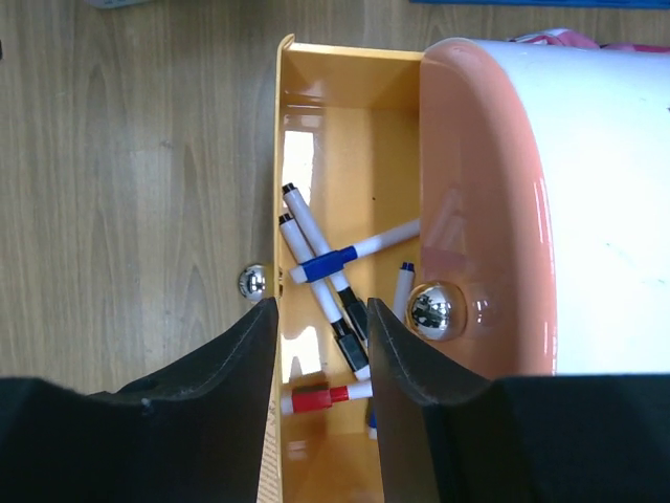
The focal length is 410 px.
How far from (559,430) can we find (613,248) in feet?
0.341

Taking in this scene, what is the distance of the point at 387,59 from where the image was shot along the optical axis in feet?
0.597

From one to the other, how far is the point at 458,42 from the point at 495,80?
37mm

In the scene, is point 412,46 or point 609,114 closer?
point 609,114

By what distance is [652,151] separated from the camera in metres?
0.123

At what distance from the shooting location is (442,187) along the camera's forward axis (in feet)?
0.534

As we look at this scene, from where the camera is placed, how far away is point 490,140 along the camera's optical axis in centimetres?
12.9

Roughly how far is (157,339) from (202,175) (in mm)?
142

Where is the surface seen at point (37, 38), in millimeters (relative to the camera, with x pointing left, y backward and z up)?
(235, -318, 168)

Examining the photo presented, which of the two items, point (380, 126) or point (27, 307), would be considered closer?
point (380, 126)

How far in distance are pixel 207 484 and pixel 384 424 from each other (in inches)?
1.54

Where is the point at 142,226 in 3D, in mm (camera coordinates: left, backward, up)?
(160, -336, 22)

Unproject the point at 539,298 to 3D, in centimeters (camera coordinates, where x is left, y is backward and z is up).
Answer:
(-5.6, -11.3, -1.2)

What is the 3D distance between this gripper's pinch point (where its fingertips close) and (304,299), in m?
0.106

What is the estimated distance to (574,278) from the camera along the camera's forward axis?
112 millimetres

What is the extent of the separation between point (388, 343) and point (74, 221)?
1.067 ft

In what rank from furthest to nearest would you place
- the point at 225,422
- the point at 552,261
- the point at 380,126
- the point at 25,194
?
the point at 25,194 > the point at 380,126 > the point at 552,261 > the point at 225,422

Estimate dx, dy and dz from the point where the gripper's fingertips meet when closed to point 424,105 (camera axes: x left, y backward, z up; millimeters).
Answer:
(-44, -29, 84)

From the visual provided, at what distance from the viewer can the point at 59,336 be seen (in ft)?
1.089

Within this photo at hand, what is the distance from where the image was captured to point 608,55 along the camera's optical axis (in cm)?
15.5

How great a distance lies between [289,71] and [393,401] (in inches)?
6.57

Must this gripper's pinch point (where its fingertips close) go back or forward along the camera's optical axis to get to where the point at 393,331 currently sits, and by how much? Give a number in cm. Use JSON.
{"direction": "back", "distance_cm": 4.2}

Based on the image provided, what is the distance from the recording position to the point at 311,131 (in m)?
0.248

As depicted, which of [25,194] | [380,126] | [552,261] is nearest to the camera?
[552,261]

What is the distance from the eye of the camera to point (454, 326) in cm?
14.6

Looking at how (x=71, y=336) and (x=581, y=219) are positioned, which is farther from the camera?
(x=71, y=336)

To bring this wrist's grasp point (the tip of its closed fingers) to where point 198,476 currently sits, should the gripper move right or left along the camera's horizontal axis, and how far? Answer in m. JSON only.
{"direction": "left", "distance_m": 0.017}
